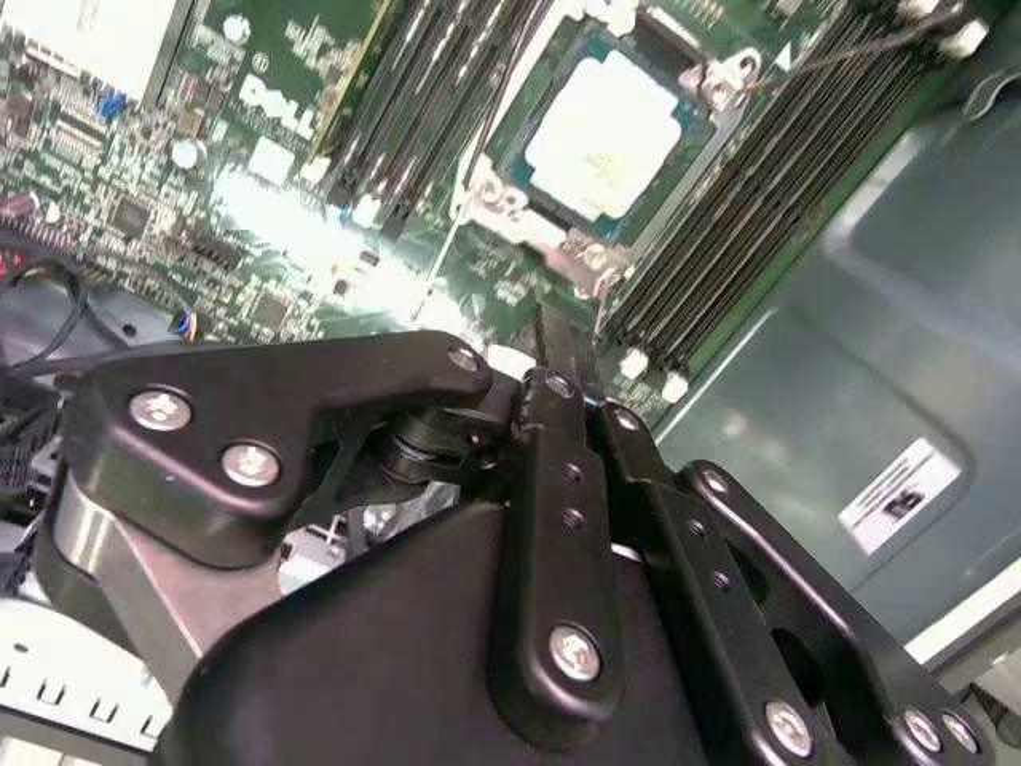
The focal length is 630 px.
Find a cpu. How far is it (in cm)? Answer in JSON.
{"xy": [603, 136], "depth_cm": 21.6}
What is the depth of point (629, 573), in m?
0.090
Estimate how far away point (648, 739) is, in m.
0.065
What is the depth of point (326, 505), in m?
0.098
